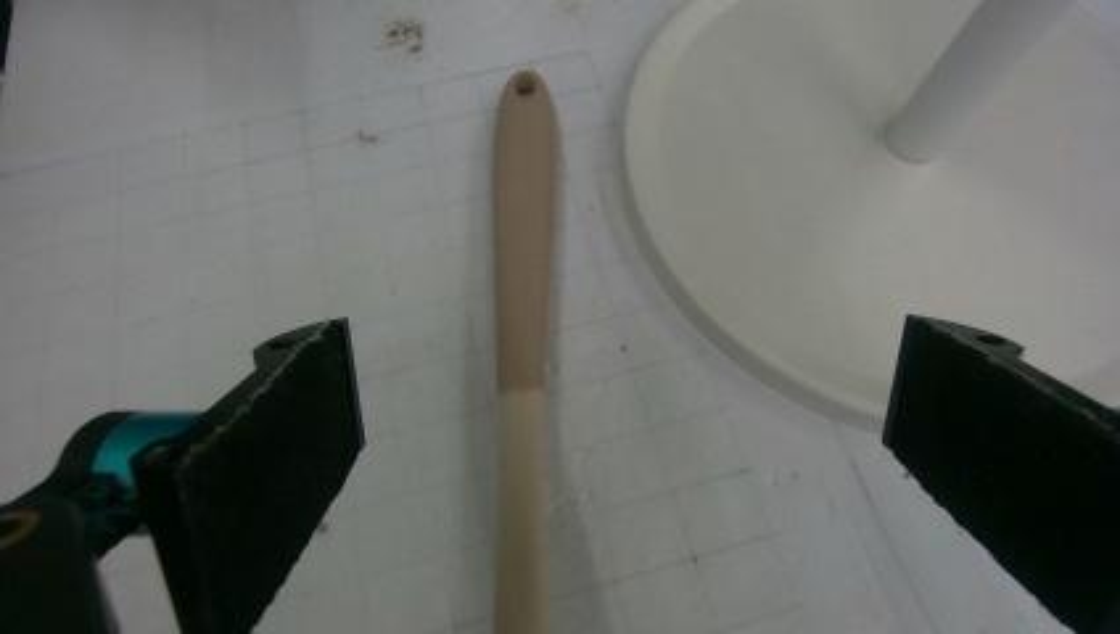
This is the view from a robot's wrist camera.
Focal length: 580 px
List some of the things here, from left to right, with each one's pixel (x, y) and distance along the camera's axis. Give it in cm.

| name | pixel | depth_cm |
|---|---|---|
| wooden spatula handle | [526, 125] | 20.6 |
| white round stand | [772, 204] | 19.7 |

